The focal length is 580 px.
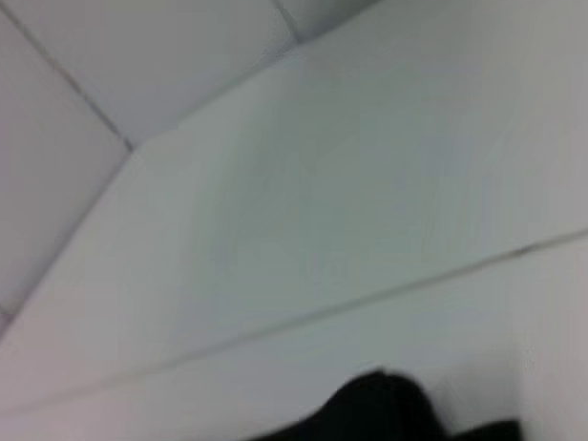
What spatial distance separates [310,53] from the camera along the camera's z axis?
2.778 feet

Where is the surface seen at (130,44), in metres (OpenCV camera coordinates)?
(-0.268, -0.289, 0.963)

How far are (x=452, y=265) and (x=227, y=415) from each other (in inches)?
6.82

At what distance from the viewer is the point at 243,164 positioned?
0.695m

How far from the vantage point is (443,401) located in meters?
0.281

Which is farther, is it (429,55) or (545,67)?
(429,55)

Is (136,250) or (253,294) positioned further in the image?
(136,250)

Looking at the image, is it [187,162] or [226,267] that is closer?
[226,267]

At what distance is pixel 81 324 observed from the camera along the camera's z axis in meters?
0.656

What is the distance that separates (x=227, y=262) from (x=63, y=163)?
1.855ft

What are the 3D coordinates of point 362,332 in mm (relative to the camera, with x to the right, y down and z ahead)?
(42, 68, 352)

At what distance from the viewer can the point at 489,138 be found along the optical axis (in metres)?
0.414

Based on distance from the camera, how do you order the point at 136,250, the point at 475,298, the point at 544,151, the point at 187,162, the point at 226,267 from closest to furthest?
the point at 475,298 < the point at 544,151 < the point at 226,267 < the point at 136,250 < the point at 187,162

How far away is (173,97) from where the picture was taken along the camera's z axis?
1.017 meters

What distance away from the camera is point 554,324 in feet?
0.895

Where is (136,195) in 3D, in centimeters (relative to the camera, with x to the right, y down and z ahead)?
(-24.2, -3.9, 89.4)

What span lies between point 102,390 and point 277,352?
20.5 cm

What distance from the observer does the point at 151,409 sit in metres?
0.440

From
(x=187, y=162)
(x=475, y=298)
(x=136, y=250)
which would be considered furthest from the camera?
(x=187, y=162)

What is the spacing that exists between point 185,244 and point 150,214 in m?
0.175

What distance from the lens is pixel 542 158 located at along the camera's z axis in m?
0.362

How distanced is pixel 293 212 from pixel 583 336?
0.988 feet

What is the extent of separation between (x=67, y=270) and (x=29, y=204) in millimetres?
152
